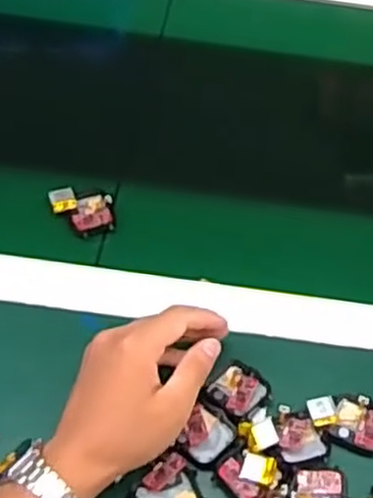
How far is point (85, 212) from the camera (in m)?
0.600
